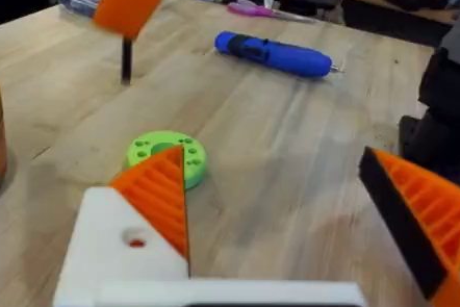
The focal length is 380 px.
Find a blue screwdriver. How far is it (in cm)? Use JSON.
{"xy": [300, 60], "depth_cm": 63.1}
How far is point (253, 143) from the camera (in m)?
0.484
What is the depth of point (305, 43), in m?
0.794
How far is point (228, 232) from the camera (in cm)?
36.3
